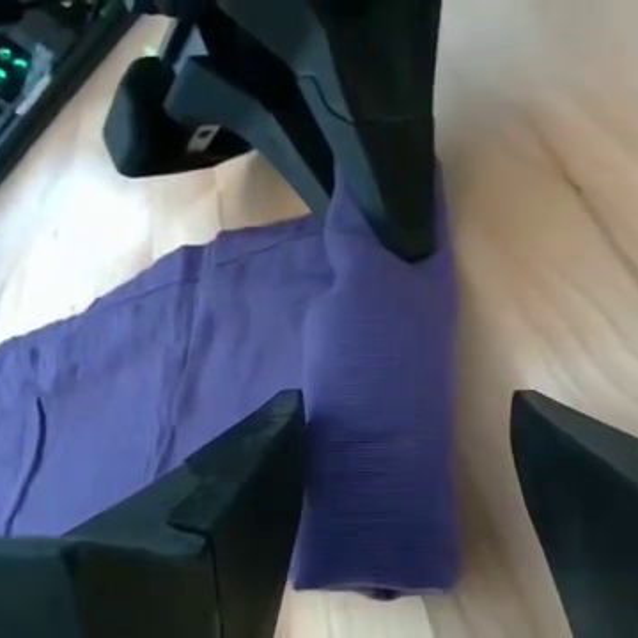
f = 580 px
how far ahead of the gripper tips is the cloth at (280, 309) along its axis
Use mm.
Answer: 92 mm
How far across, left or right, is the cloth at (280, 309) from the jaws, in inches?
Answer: 1.5 in left
